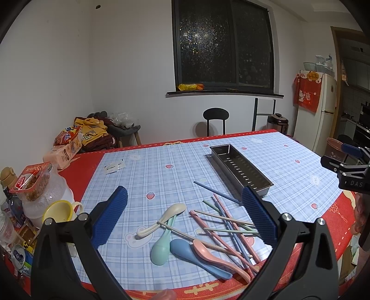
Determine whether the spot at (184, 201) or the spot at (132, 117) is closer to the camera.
the spot at (184, 201)
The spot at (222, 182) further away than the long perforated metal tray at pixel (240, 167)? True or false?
false
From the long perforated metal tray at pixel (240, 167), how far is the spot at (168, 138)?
107.6 centimetres
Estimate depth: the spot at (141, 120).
134.5 centimetres
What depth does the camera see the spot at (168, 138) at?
149.1 centimetres
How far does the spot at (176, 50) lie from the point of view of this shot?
120.6 centimetres
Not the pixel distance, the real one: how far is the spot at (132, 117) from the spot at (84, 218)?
118.2 centimetres
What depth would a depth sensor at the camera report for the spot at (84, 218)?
5.9 centimetres
